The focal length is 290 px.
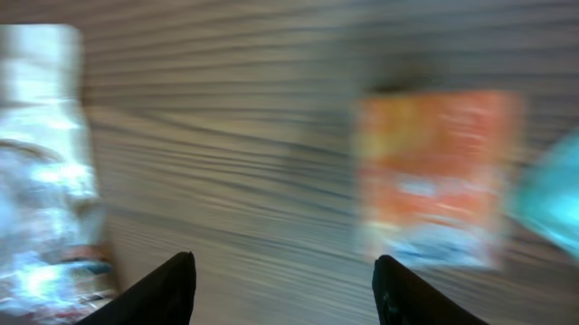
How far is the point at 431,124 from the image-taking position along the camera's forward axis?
0.359ft

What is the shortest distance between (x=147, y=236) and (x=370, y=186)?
16.9cm

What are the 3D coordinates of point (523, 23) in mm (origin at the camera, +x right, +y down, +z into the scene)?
(89, -52, 109)

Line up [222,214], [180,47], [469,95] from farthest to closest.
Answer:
[222,214] > [180,47] > [469,95]

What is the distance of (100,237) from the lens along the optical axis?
0.745 feet

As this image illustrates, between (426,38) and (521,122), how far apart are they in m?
0.052

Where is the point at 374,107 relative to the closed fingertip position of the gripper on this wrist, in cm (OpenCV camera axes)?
(3.5, -5.6, 2.1)

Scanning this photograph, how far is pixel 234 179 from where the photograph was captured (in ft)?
0.565

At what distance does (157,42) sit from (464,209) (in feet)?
0.558

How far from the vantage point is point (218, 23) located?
146mm

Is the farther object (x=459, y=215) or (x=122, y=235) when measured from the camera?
(x=122, y=235)

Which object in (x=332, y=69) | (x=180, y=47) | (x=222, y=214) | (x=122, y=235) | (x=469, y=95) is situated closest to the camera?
(x=469, y=95)

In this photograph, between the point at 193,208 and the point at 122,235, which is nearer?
the point at 193,208

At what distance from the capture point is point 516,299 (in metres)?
0.142

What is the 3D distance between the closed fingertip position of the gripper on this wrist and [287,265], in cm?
9.0

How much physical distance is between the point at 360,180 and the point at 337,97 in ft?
0.141

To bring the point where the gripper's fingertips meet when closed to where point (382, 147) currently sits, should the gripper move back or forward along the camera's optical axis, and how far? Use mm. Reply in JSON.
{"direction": "forward", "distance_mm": 24}

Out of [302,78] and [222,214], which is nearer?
[302,78]

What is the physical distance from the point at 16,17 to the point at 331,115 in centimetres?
21.1

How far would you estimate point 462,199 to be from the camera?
0.367 ft

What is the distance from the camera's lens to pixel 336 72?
13.6 cm

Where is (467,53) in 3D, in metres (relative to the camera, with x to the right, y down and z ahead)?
(0.073, -0.044, 0.118)

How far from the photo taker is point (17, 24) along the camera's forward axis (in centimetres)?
18.9

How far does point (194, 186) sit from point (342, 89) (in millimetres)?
108

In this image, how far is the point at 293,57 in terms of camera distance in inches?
5.51

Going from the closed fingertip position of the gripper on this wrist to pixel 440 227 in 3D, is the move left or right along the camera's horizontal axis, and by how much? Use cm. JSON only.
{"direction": "right", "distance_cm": 6.2}

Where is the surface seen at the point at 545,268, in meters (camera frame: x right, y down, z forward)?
(0.119, 0.049, 0.134)
